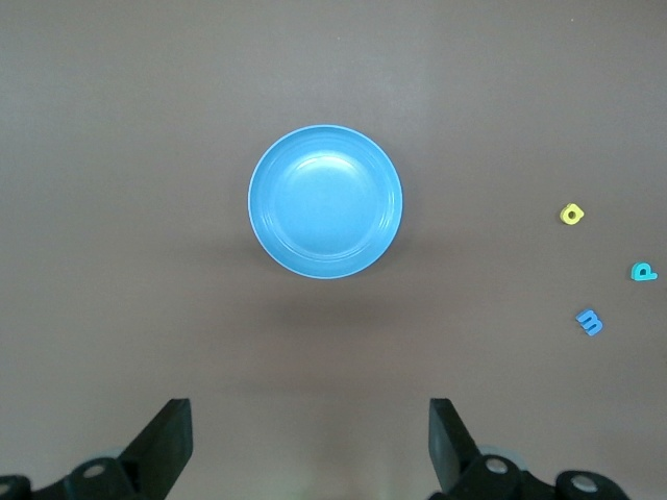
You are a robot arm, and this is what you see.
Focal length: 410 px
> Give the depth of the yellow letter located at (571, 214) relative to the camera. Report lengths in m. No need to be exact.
about 0.54 metres
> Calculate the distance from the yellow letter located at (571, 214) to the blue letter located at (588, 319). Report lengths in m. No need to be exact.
about 0.16 metres
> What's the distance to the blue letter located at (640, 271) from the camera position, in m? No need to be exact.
about 0.56 metres
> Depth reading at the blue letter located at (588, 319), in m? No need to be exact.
about 0.58 metres
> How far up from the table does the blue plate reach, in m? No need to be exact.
about 0.02 metres
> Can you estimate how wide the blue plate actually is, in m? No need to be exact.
about 0.20 metres
